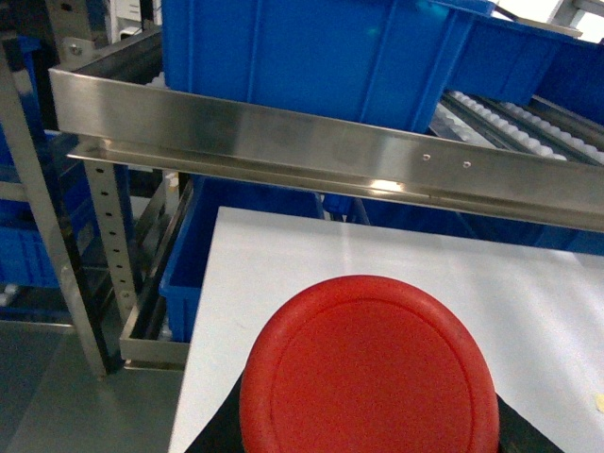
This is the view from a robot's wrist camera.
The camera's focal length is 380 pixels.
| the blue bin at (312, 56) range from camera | 41 centimetres. |
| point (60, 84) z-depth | 40 centimetres. |
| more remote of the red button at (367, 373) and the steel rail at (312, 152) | The steel rail. |
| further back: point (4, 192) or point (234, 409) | Point (4, 192). |
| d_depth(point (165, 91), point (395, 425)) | 34 centimetres. |
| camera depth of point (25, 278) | 92 centimetres. |
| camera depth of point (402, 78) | 43 centimetres. |
